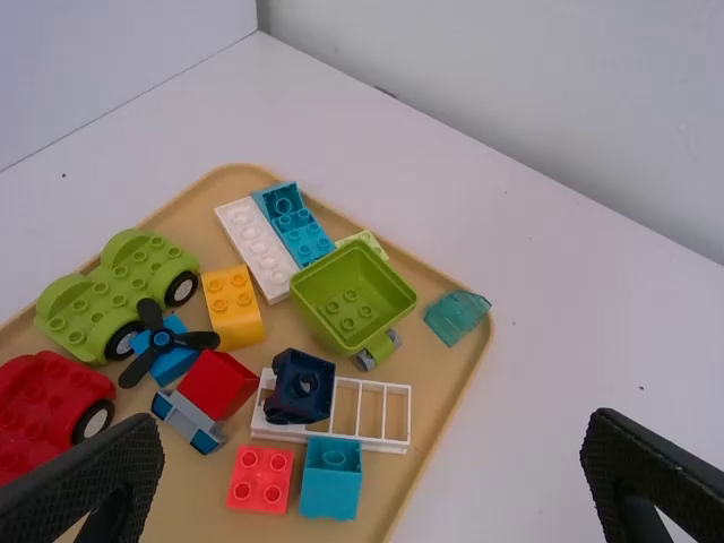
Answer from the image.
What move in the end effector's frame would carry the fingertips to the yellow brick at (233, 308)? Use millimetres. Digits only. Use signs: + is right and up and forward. -93, -77, 186
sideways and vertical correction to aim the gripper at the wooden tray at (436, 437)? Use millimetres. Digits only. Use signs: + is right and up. 42, -149
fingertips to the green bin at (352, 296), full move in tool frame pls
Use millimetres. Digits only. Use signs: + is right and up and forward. -14, -79, 205
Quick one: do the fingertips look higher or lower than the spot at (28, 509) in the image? higher
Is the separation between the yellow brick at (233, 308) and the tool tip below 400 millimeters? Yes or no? yes
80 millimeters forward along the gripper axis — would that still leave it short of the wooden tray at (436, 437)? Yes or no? yes
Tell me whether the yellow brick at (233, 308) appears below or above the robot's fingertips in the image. above
